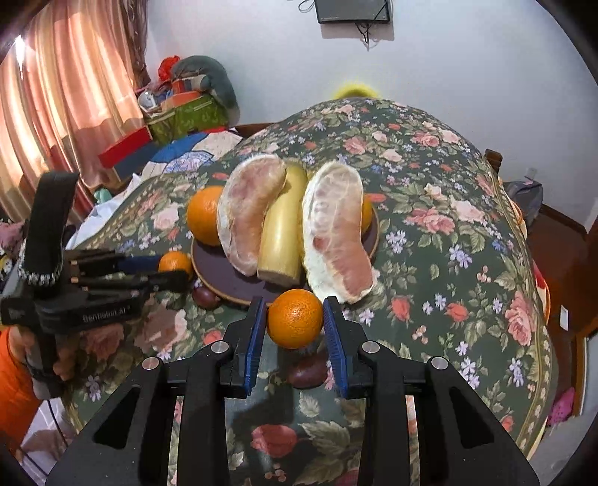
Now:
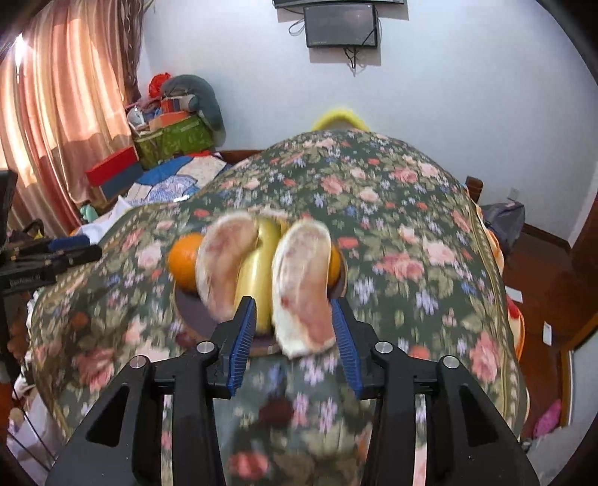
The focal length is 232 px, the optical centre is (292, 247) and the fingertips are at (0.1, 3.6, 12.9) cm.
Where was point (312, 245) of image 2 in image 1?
[343, 185]
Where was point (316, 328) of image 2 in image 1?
[351, 275]
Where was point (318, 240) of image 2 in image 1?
[349, 180]
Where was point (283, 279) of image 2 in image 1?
[315, 218]
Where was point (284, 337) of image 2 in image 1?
[317, 285]
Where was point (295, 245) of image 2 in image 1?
[326, 183]
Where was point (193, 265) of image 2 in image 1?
[214, 212]
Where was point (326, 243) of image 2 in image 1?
[357, 185]
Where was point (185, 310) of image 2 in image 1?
[204, 265]
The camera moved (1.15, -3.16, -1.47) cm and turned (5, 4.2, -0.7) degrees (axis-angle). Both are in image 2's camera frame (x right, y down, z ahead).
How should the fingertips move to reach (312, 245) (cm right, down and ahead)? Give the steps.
In image 1: (343, 185)
Lens distortion: small
Corrected for the turn = (343, 185) rotated by (-5, -4.2, 0.7) degrees = (325, 207)
Parallax in y = 207 − 245 = -38 px
Pixels from centre = 207 − 247 = -40 px
Depth = (focal length × move down − pixels from centre × move ahead) / parallax = (232 × (-3.16) − (-40) × (-1.47)) / (-38) = (-733.12 − 58.8) / (-38) = -791.92 / (-38) = 20.8 cm
Right of the camera = (x − centre x) × depth / focal length = (312 − 292) × 20.8 / 232 = 1.8 cm
Down from the camera = (y − centre y) × depth / focal length = (245 − 247) × 20.8 / 232 = -0.2 cm
From the fingertips = (right, down, depth) − fingertips = (1.8, -0.2, 20.8) − (0.1, 3.6, 12.9) = (1.7, -3.8, 7.9) cm
If I closed now, would that point be between the fingertips? no
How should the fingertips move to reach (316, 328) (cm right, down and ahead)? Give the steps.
In image 1: (351, 275)
Lens distortion: too large to triangulate
Estimated depth ≈ 17.7 cm
Right of the camera ≈ 1.9 cm
Down from the camera ≈ 6.4 cm
From the fingertips = (right, down, depth) − fingertips = (1.9, 6.4, 17.7) − (0.1, 3.6, 12.9) = (1.8, 2.8, 4.8) cm
If I closed now, would that point be between the fingertips? no
